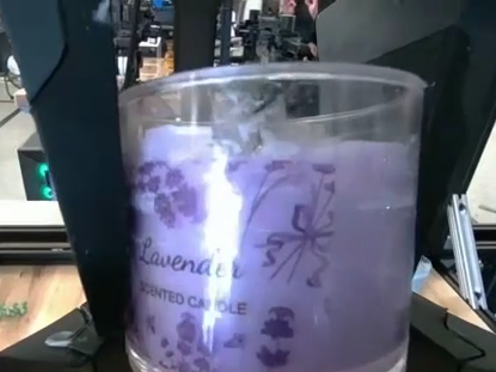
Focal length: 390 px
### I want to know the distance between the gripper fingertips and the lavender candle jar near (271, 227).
around 6.4 centimetres

